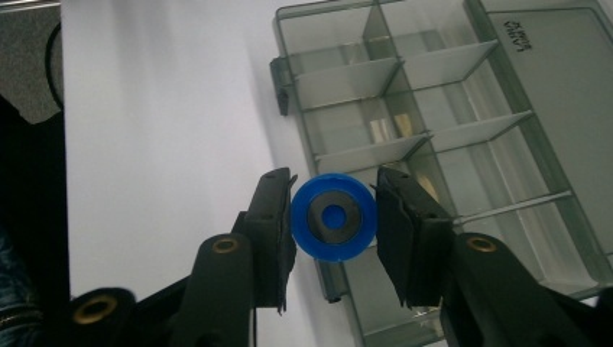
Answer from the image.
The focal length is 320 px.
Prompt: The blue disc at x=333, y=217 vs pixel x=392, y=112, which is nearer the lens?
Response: blue disc at x=333, y=217

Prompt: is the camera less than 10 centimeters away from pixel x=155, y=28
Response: no

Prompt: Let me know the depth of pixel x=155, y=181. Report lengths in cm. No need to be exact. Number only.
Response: 20

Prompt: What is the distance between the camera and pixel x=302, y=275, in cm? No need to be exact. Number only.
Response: 19

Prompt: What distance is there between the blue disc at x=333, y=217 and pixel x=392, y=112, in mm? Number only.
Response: 143

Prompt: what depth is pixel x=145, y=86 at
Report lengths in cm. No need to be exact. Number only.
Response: 22

